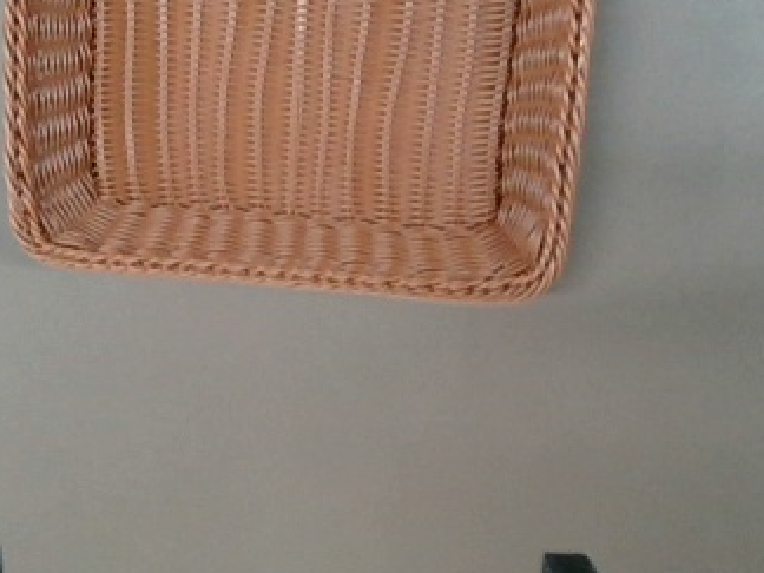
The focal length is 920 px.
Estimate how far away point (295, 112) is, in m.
0.600
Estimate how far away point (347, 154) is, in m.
0.603
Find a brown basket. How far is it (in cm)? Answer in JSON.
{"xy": [300, 76], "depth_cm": 59.5}
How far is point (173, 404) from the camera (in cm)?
64.9
